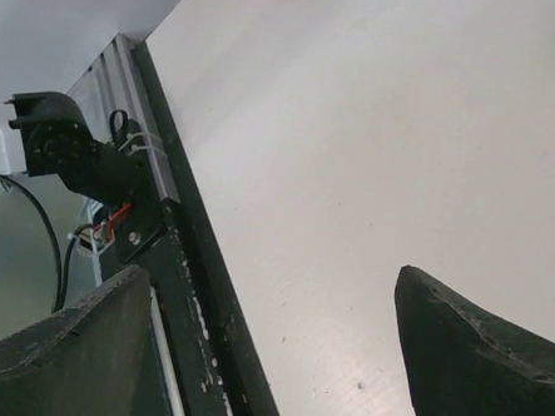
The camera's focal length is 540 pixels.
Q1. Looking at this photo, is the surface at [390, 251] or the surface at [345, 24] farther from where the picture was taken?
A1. The surface at [345, 24], it's more distant.

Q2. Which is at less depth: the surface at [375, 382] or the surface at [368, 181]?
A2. That's the surface at [375, 382].

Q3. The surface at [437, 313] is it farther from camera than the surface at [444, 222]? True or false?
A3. False

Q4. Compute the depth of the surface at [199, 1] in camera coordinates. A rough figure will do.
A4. Approximately 72 cm.

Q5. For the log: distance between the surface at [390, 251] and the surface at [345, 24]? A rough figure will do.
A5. approx 24 cm

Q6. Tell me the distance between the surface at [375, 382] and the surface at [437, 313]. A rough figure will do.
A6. They're about 27 cm apart.

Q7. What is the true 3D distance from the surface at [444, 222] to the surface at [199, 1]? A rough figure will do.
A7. Best guess: 49 cm.

